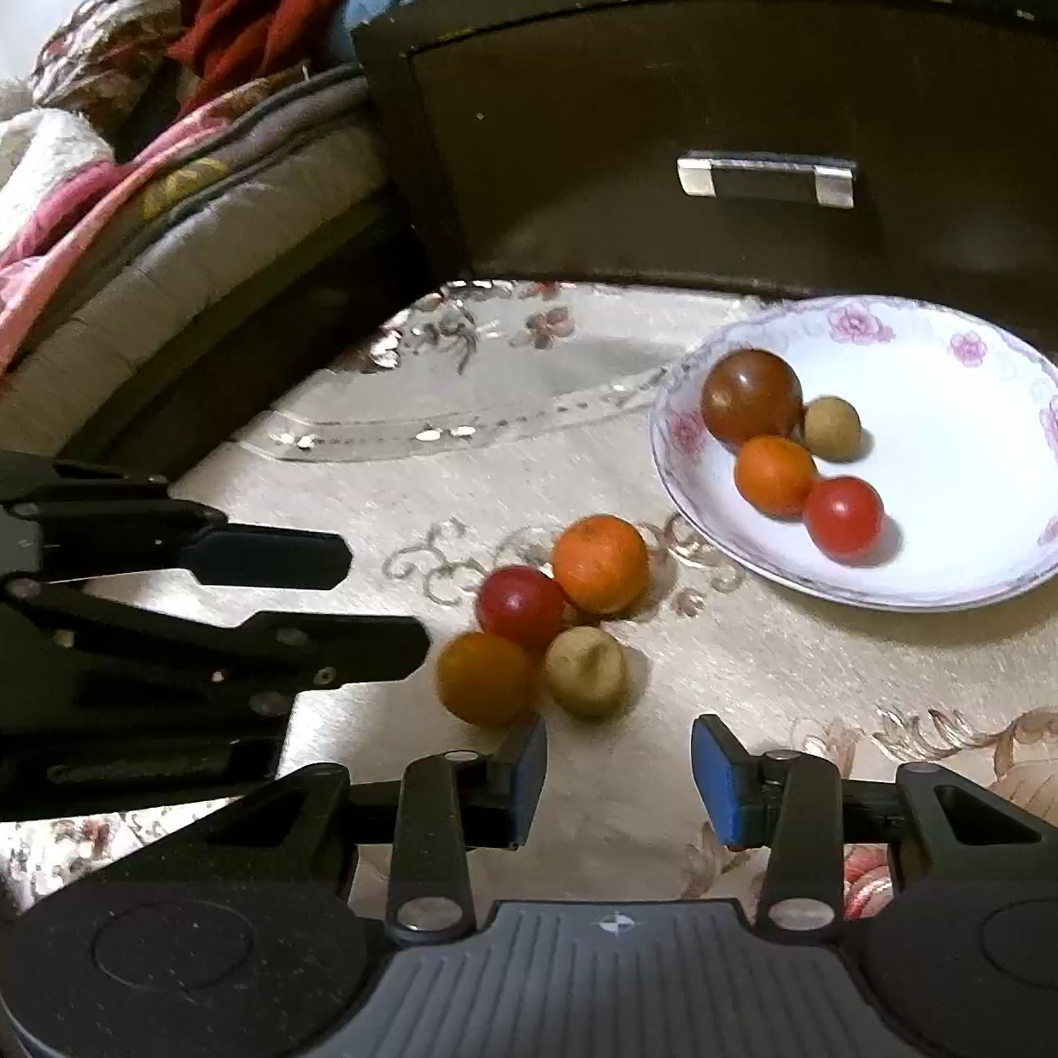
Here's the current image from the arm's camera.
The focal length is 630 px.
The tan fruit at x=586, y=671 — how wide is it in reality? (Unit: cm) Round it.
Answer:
3 cm.
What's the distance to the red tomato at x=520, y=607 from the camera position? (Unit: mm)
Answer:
210 mm.
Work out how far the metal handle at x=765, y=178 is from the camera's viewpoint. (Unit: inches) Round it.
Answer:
10 in.
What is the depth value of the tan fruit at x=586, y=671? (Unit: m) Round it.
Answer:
0.20 m.
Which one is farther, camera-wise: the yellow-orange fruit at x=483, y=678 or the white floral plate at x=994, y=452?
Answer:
The white floral plate.
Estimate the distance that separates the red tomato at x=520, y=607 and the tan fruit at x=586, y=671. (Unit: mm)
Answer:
33 mm.
